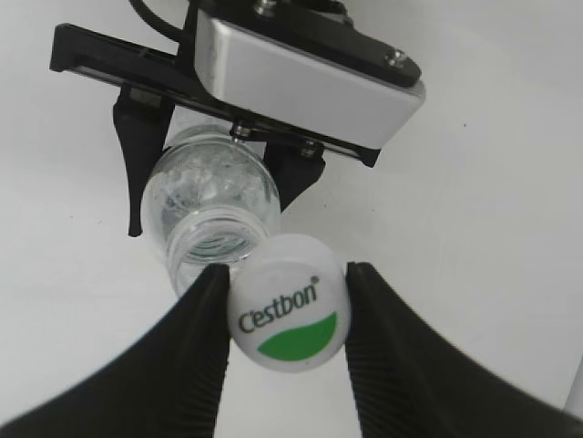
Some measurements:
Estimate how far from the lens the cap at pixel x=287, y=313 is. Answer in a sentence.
From where the picture was taken, the cap at pixel x=287, y=313 is about 9.8 cm away.

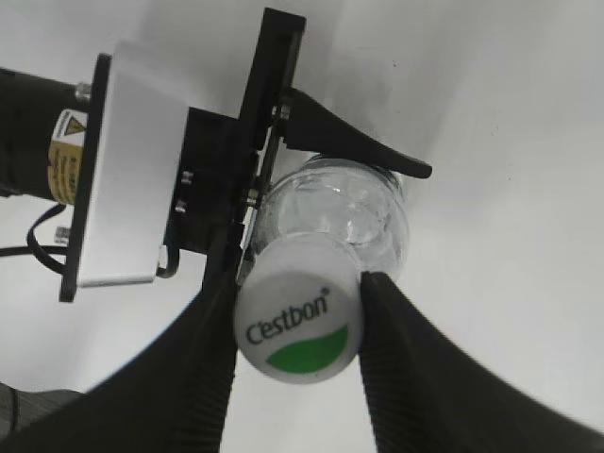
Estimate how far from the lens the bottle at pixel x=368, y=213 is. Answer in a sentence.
From where the picture was taken, the bottle at pixel x=368, y=213 is about 16.1 cm away.

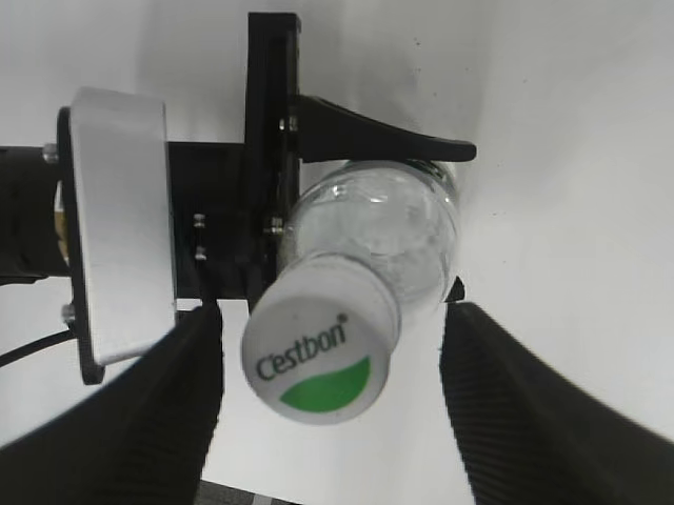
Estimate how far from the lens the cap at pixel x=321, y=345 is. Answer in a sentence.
From where the picture was taken, the cap at pixel x=321, y=345 is about 9.7 cm away.

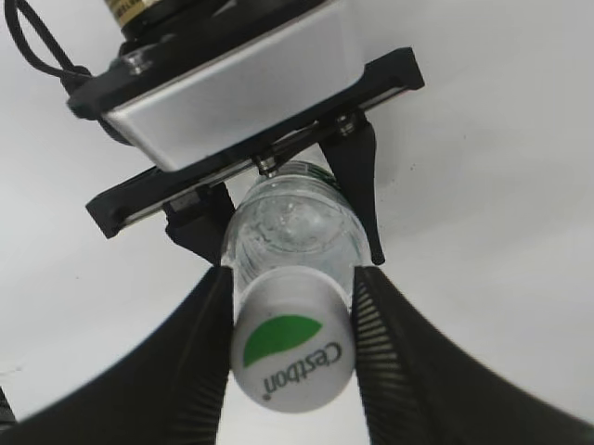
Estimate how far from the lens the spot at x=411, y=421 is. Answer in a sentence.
From where the picture was taken, the spot at x=411, y=421 is about 7.0 cm away.

